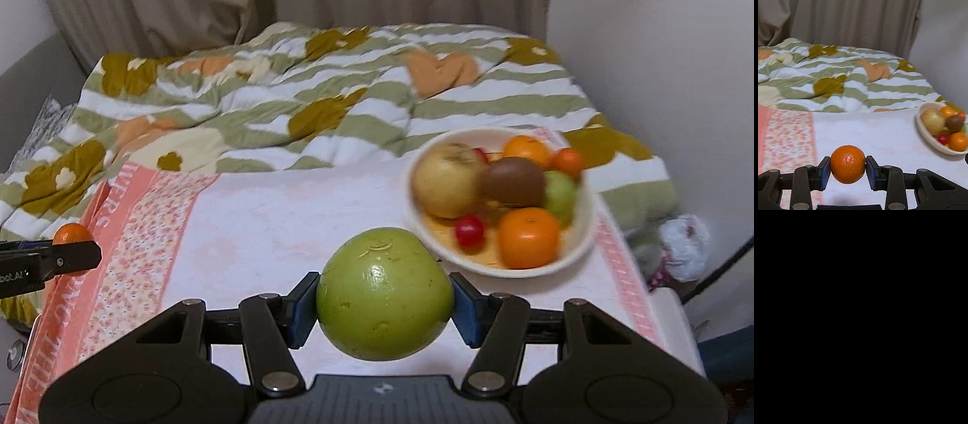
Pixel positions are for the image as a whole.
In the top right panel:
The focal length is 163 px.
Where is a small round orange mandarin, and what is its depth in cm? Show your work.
Location: (848, 164)
Endpoints: (847, 145), (847, 184)
Apparent size = 184 − 145 = 39 px
Physical size ≈ 3.5 cm
Distance = focal length × physical size / apparent size = 163 × 3.5 / 39 = 14.6 cm
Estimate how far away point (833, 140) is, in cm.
34.8
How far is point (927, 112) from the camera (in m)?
0.382
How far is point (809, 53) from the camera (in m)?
1.011
